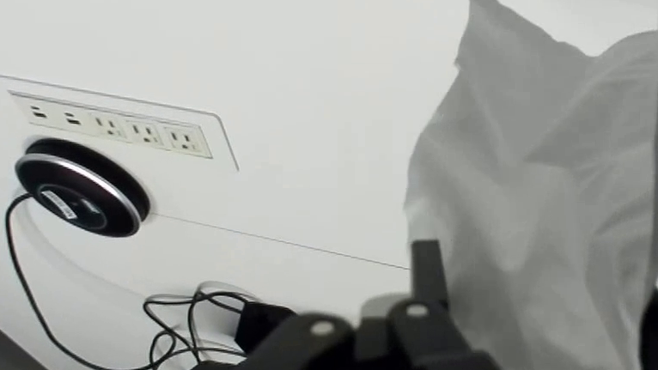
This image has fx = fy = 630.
(1) Work out whether the surface at (216, 282) or the surface at (137, 180) is the more distant one.
Solution: surface at (216, 282)
(2) How far back from the lens is the surface at (11, 111) in mm?
Solution: 657
(3) Tell me the distance between the surface at (137, 180) and the surface at (421, 69). Report lengths in mm.
Solution: 369
